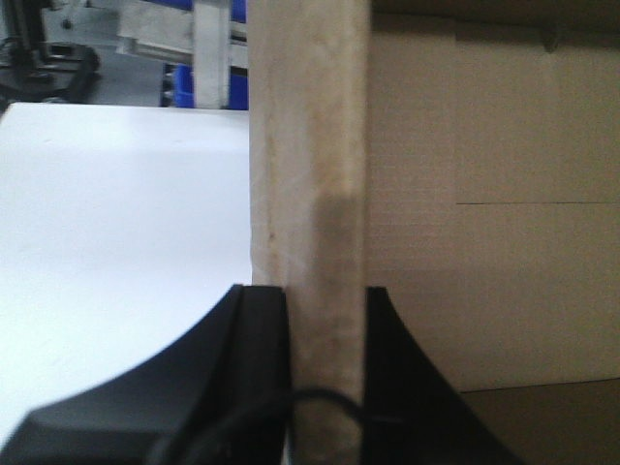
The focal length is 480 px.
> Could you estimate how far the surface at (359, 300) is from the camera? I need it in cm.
7.5 cm
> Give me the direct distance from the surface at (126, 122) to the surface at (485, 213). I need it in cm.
51.8 cm
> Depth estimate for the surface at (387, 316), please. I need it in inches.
3.8 in
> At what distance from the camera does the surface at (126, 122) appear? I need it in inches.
26.6 in
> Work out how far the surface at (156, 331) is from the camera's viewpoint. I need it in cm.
46.2 cm
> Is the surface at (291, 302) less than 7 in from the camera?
Yes
